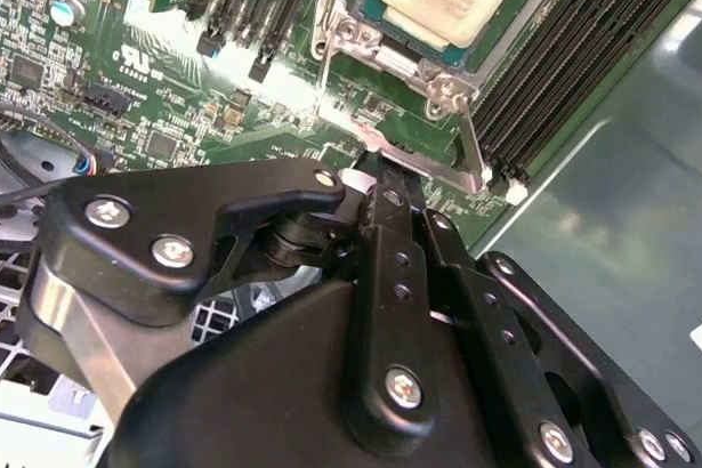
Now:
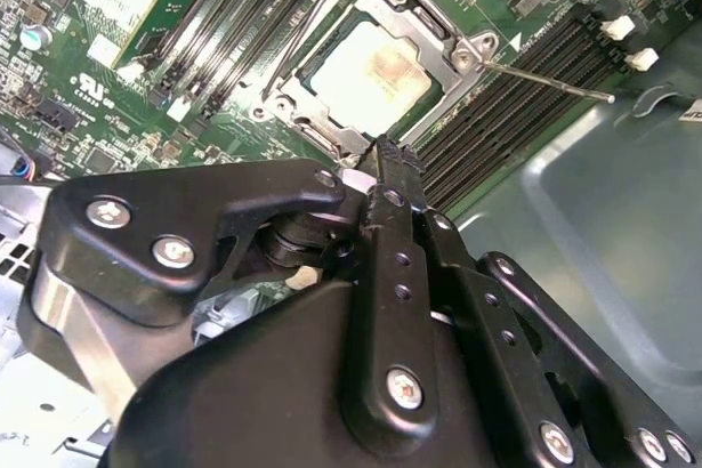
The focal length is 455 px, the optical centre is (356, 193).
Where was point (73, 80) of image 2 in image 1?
[116, 56]
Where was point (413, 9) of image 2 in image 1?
out of view
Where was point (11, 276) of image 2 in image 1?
hidden
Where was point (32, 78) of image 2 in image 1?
[74, 63]
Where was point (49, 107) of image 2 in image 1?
[98, 92]
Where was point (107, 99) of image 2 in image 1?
[155, 70]
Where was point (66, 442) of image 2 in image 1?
hidden
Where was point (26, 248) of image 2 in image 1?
hidden
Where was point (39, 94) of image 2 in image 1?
[84, 80]
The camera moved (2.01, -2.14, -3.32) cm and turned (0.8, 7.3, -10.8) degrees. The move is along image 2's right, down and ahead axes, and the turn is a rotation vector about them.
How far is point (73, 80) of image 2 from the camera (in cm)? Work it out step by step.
In image 1: (116, 56)
Lens distortion: small
With the camera's turn undone = (116, 56) rotated by (-0.8, -7.3, 10.8) degrees = (71, 2)
Shift in y = 2 − 80 = -78 px
Pixels from centre = 2 − 193 = -191 px
Depth = (focal length × move down − pixels from centre × move ahead) ÷ shift = (455 × (-2.14) − (-191) × (-3.32)) ÷ (-78) = (-973.7 − 634.12) ÷ (-78) = -1607.82 ÷ (-78) = 20.6 cm
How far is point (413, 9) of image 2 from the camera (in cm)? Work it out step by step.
In image 1: out of view, so can't triangulate
Depth ≈ 18.8 cm
